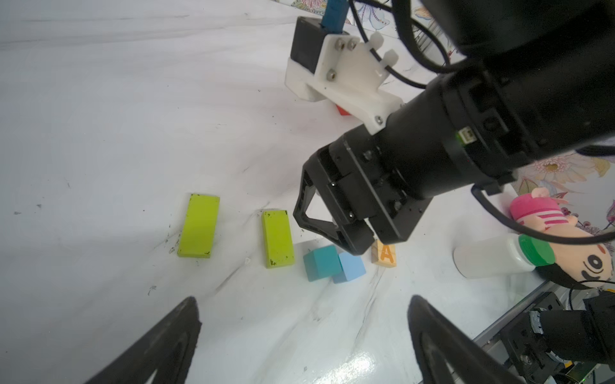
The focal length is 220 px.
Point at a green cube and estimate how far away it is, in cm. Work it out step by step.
Location: (276, 226)
Opposite edges: (264, 239), (291, 237)
Span in pixels = √((291 - 264)² + (239 - 237)²) = 27 px
Physical span ≈ 3.1 cm
Distance = focal length · physical span / span in pixels = 220 · 3.1 / 27 = 25.3 cm
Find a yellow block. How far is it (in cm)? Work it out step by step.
Location: (383, 252)
Opposite edges: (371, 253), (395, 253)
Span in pixels = 395 - 371 = 24 px
Physical span ≈ 3.5 cm
Distance = focal length · physical span / span in pixels = 220 · 3.5 / 24 = 32.1 cm
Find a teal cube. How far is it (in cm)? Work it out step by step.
Location: (323, 266)
Opposite edges: (305, 267), (339, 258)
Span in pixels = √((339 - 305)² + (267 - 258)²) = 35 px
Physical span ≈ 4.0 cm
Distance = focal length · physical span / span in pixels = 220 · 4.0 / 35 = 25.1 cm
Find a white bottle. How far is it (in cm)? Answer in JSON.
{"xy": [509, 253], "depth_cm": 29.2}
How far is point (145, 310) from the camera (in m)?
0.19
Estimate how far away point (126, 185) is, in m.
0.23
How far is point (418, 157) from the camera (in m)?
0.12
